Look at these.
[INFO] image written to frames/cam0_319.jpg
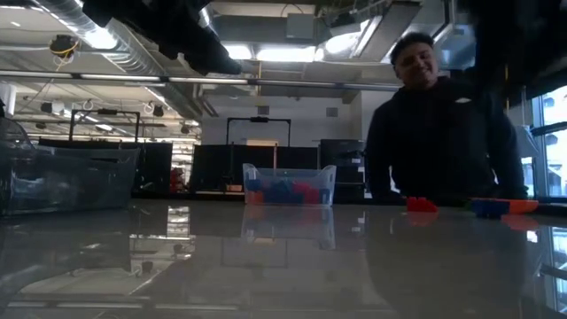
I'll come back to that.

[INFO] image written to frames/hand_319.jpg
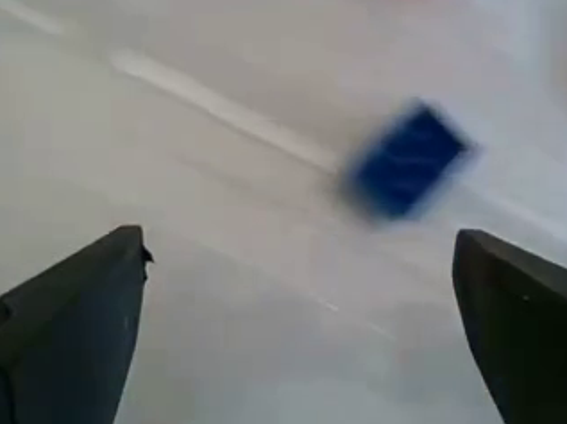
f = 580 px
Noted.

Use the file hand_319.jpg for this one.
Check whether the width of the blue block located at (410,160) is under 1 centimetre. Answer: no
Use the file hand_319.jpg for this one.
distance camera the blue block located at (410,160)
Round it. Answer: about 25 centimetres
